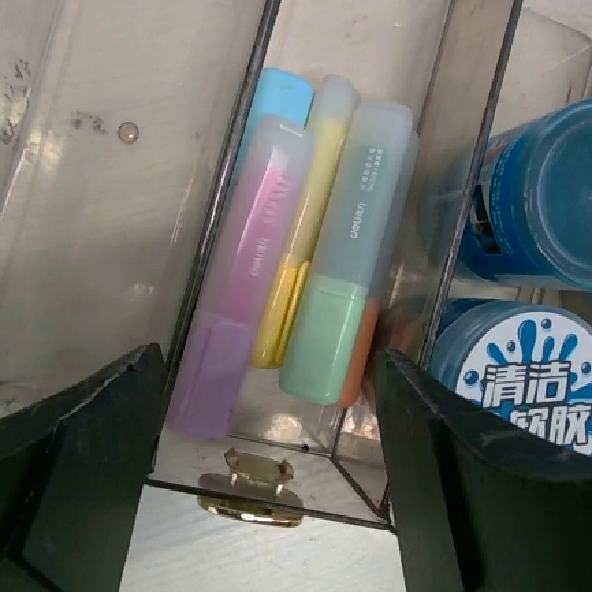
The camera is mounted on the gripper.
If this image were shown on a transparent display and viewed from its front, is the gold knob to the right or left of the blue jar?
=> Left
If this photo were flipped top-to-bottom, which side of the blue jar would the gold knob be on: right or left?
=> Left
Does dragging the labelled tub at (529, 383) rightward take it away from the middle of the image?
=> Yes
